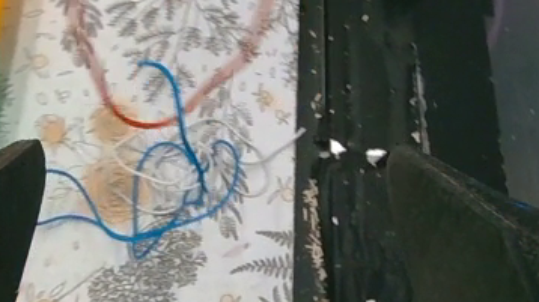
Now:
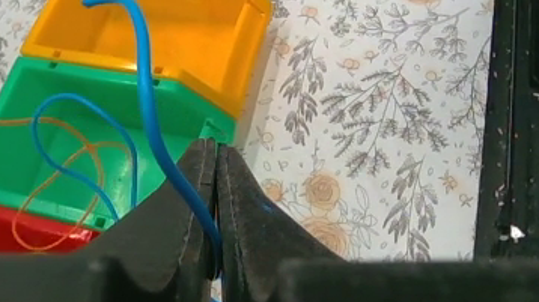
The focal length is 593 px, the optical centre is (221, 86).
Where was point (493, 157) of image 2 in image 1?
[306, 63]
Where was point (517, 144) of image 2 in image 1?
[331, 48]
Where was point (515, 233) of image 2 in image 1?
[336, 148]
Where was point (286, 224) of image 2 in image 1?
on the gripper
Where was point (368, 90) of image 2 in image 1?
out of view
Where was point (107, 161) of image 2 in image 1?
out of view
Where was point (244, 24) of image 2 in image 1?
out of view
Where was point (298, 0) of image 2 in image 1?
out of view
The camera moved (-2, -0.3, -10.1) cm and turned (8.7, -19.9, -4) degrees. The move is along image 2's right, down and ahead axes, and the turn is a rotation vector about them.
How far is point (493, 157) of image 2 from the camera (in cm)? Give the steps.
In image 1: (306, 63)
Lens distortion: small
Corrected for the turn = (306, 63) rotated by (-8.7, 19.9, 4) degrees = (537, 172)
Disparity in x = 537 - 493 = 44 px
Pixels from centre = 537 - 221 = 316 px
Depth = (focal length · move right - pixels from centre · move ahead) / disparity = (593 · (-2) - 316 · (-10.1)) / 44 = (-1186 - (-3191.6)) / 44 = 2005.6 / 44 = 45.6 cm
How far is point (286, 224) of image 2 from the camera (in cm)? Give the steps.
In image 1: it moves with the camera, so can't triangulate
Estimated depth ≈ 9.2 cm
